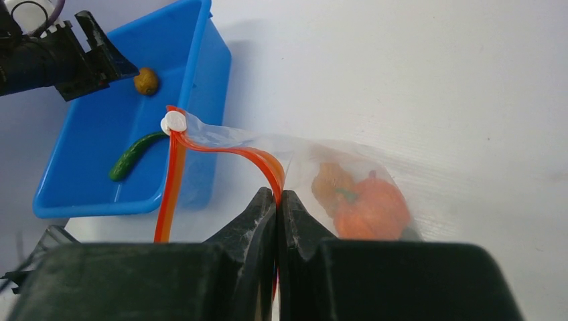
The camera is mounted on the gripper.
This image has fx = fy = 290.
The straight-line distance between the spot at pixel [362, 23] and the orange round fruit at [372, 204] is 312mm.
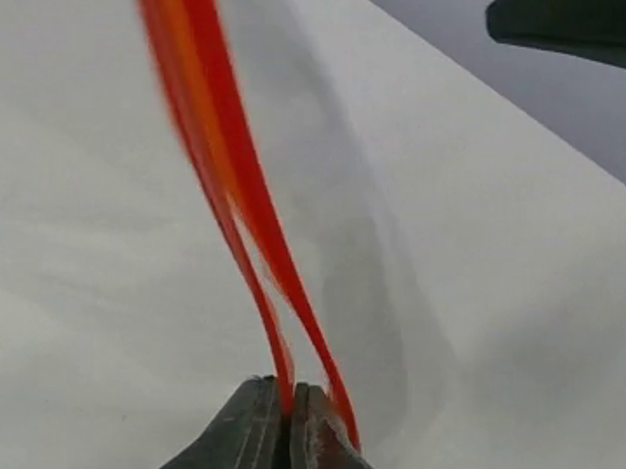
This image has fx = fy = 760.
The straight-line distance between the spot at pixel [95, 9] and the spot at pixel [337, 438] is 609mm.
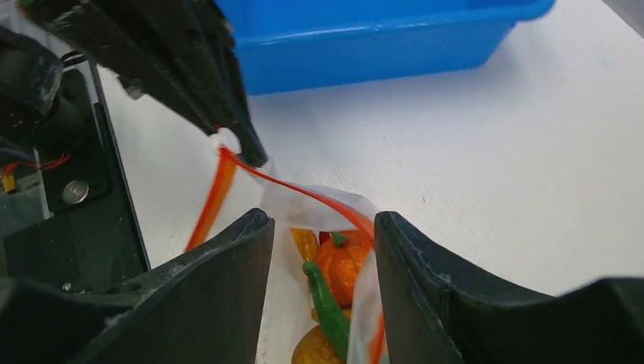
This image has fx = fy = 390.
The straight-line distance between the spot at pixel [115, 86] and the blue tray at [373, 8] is 374mm.
